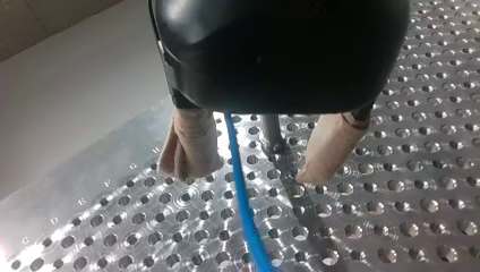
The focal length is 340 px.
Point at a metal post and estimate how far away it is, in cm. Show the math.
Location: (272, 139)
Opposite edges: (262, 134), (281, 134)
Size in the image = 281 - 262 = 19 px
Actual size ≈ 1.3 cm
Distance from the camera = focal length × actual size / size in the image = 340 × 1.3 / 19 = 23.3 cm
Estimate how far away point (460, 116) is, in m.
0.231
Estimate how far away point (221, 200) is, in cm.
21.6
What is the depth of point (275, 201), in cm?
20.9
